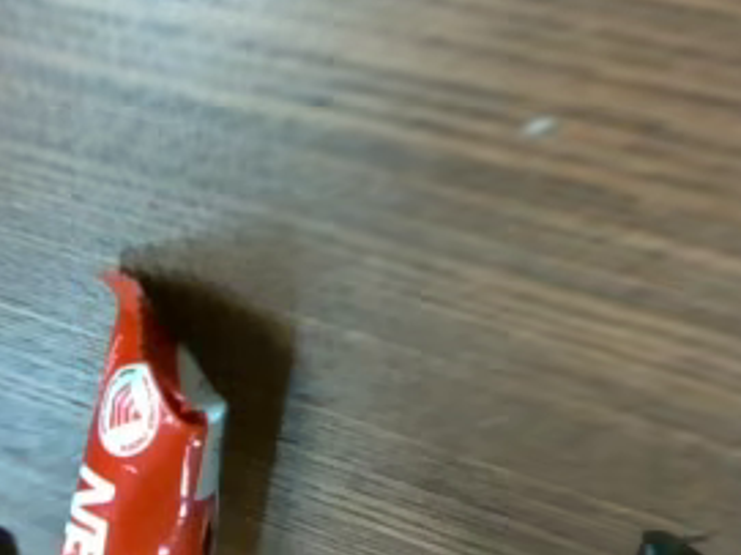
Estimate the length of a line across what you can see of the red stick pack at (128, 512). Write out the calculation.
Real span ≈ 2.3 cm
Endpoints: (71, 504), (212, 526)
Apparent span = sqrt((212 - 71)^2 + (526 - 504)^2) = 143 px
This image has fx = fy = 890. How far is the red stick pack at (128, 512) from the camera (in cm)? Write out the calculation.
Depth = focal length * real span / apparent span = 890 * 2.3 / 143 = 14.3 cm
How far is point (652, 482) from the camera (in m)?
0.131
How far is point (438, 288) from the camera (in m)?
0.135
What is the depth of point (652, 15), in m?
0.115
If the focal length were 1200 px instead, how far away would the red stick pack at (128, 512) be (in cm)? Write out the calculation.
Depth = focal length * real span / apparent span = 1200 * 2.3 / 143 = 19.3 cm
